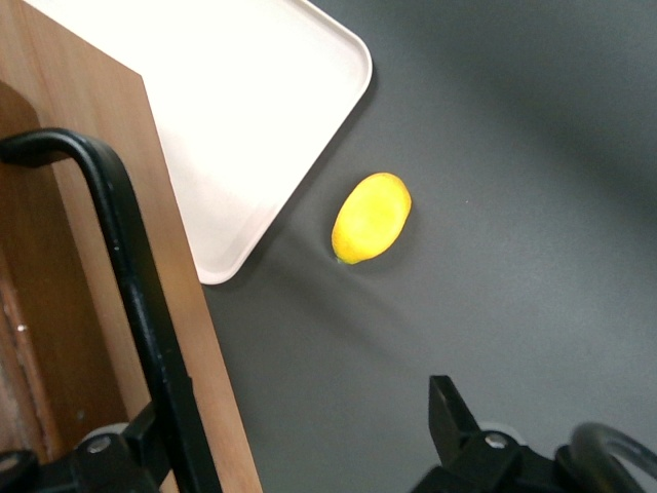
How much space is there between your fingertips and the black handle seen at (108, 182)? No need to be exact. Approx. 4 in
